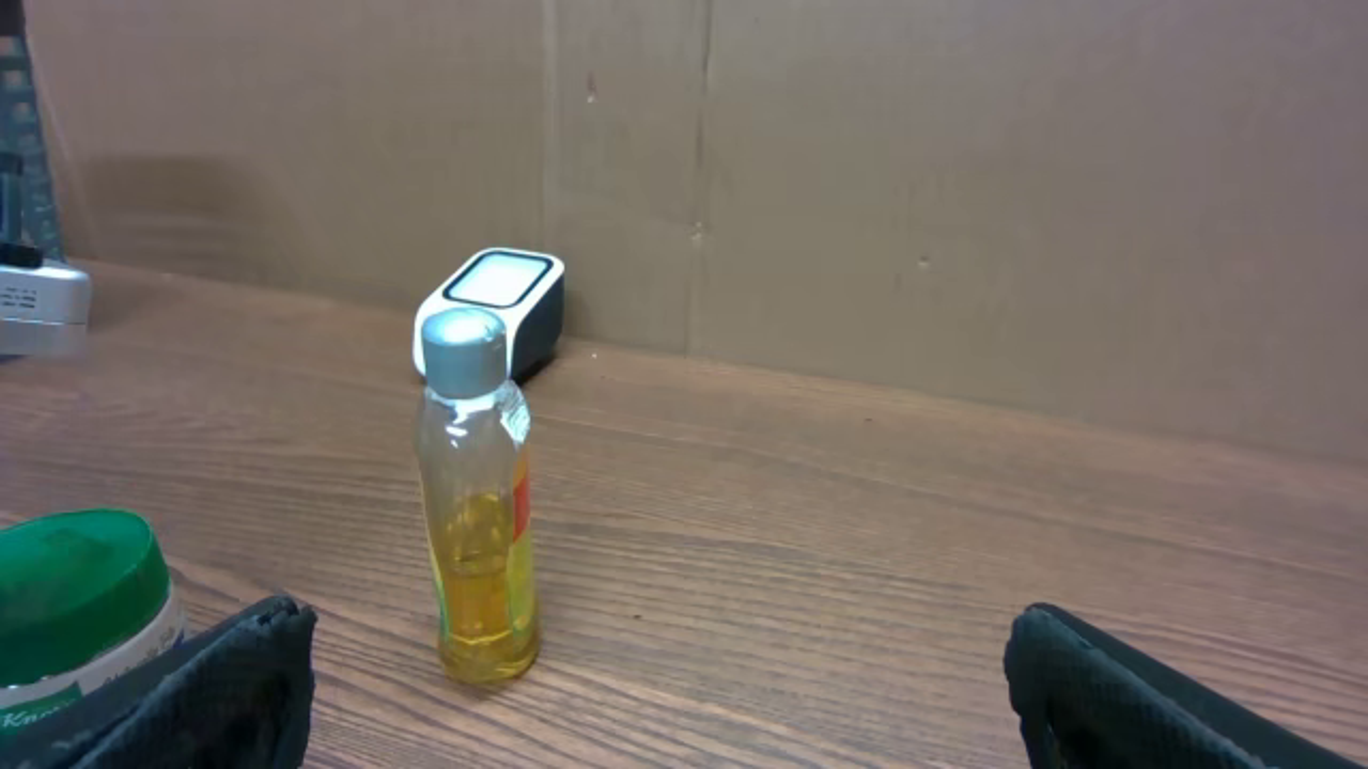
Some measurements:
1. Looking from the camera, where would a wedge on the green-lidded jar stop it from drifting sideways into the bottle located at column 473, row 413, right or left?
right
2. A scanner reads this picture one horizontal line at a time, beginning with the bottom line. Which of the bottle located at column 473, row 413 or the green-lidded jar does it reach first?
the green-lidded jar
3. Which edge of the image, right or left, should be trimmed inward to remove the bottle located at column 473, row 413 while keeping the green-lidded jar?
right
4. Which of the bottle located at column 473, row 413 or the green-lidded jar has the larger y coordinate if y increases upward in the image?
the bottle
